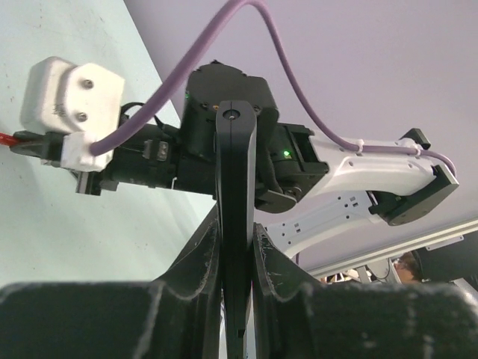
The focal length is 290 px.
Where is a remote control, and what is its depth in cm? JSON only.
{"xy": [237, 188], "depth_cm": 9.6}
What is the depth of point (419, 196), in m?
0.377
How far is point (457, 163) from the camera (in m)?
0.757
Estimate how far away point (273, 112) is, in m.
0.213
